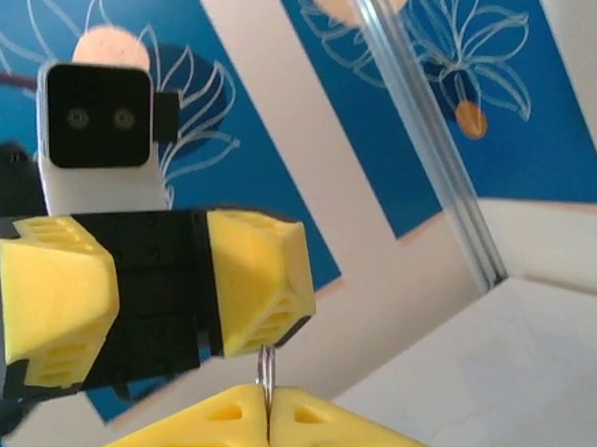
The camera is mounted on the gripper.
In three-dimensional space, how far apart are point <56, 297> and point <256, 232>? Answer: I'd say 0.067 metres.
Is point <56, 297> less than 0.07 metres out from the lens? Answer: No
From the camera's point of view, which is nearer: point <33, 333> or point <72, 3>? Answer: The closer one is point <33, 333>.
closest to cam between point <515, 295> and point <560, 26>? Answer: Closer: point <560, 26>
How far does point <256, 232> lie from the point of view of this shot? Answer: Somewhere near 0.177 metres.
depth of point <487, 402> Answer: Roughly 0.637 metres.
